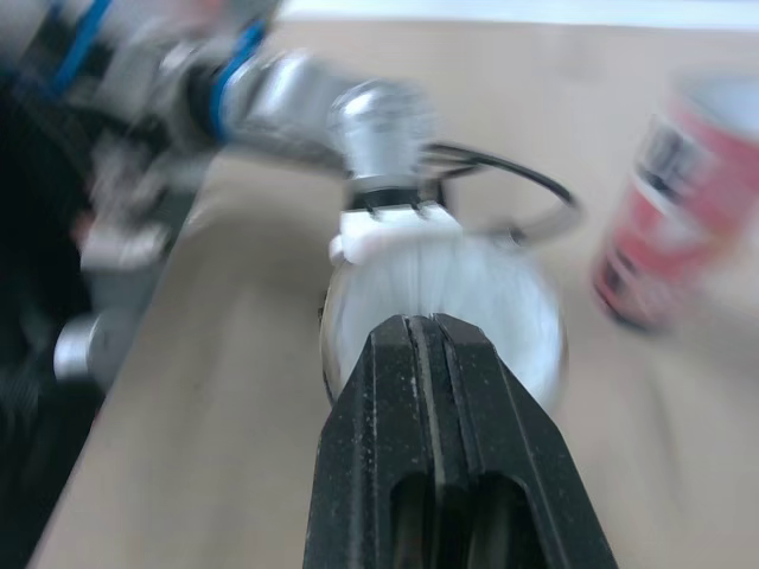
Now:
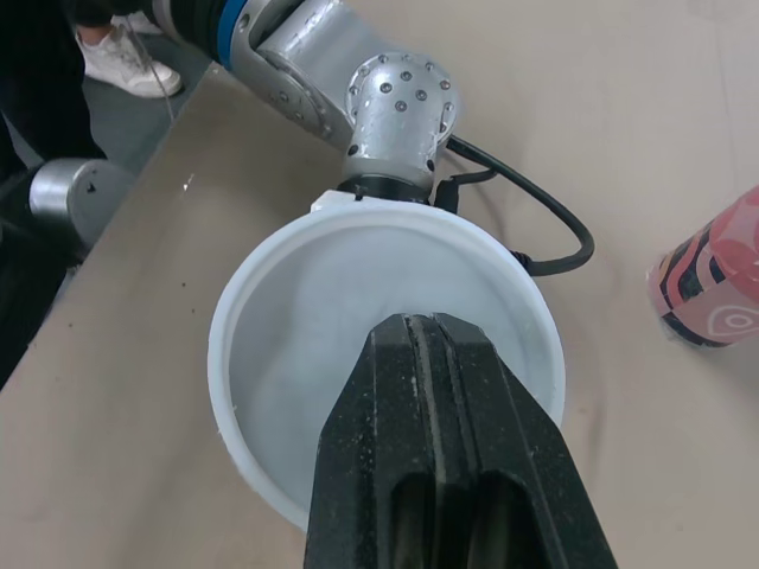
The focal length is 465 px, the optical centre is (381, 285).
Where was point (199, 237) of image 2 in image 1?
[205, 345]
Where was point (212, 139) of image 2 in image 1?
[202, 267]
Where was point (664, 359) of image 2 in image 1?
[621, 350]
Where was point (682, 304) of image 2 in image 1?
[619, 299]
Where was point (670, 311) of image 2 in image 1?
[613, 308]
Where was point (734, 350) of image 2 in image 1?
[680, 328]
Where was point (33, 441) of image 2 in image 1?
[91, 544]
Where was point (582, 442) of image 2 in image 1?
[568, 436]
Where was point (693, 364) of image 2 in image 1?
[648, 348]
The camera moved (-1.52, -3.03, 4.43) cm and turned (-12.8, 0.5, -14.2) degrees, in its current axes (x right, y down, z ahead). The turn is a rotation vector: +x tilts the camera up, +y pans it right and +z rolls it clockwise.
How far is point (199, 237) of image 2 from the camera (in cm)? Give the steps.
Same point in image 1: (205, 345)
Lens distortion: small
With the camera's turn undone = (205, 345) rotated by (12.8, -0.5, 14.2) degrees = (203, 196)
Shift in y = 196 - 237 = -41 px
Pixels from centre = 196 - 285 = -89 px
Depth = (focal length * move down - pixels from centre * move ahead) / shift = (465 * (-3.03) - (-89) * 4.43) / (-41) = (-1408.95 - (-394.27)) / (-41) = -1014.68 / (-41) = 24.7 cm
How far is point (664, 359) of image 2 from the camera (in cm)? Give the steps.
Same point in image 1: (621, 350)
Lens distortion: small
With the camera's turn undone = (621, 350) rotated by (12.8, -0.5, 14.2) degrees = (601, 302)
Shift in x = 601 - 664 = -63 px
Pixels from centre = 601 - 381 = 220 px
Depth = (focal length * move right - pixels from centre * move ahead) / shift = (465 * (-1.52) - 220 * 4.43) / (-63) = (-706.8 - 974.6) / (-63) = -1681.4 / (-63) = 26.7 cm
